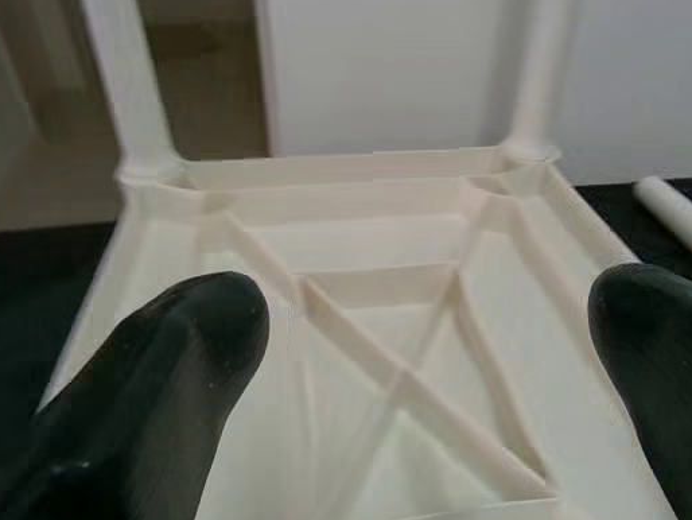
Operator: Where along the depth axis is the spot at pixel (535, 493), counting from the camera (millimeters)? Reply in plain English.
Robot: From the lens, the spot at pixel (535, 493) is about 251 millimeters away.
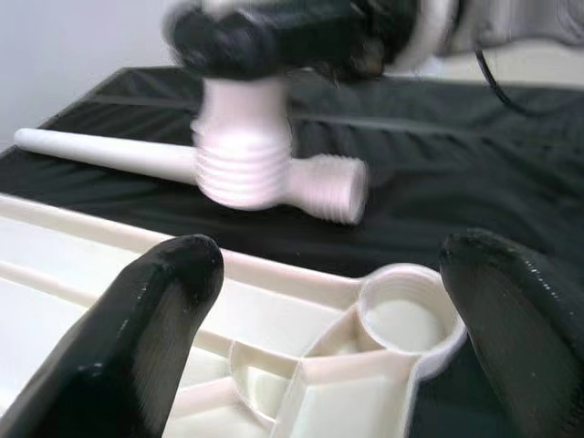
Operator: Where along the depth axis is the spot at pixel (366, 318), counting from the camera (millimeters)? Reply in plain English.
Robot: From the lens, the spot at pixel (366, 318) is about 225 millimeters away.
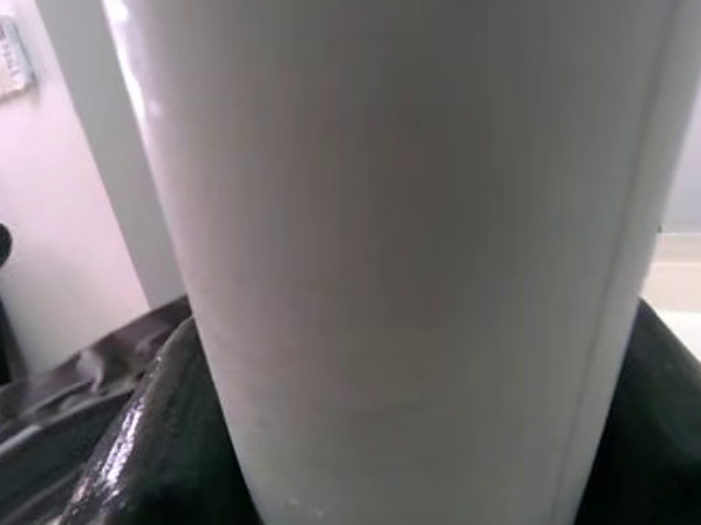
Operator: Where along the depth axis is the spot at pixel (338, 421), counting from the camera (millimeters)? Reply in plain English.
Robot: From the lens, the spot at pixel (338, 421) is about 56 millimeters away.
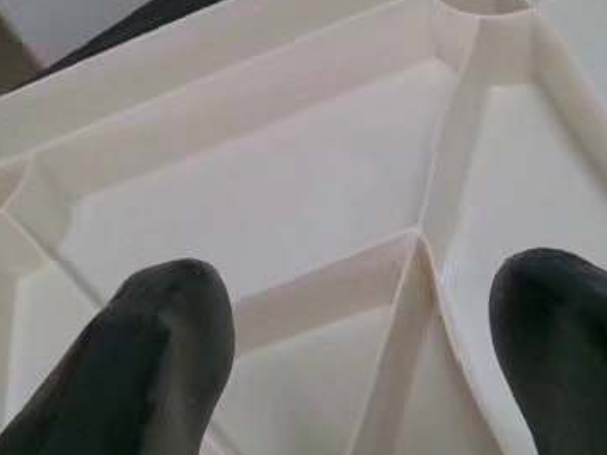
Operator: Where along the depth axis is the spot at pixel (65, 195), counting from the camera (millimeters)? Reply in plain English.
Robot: From the lens, the spot at pixel (65, 195) is about 259 millimeters away.
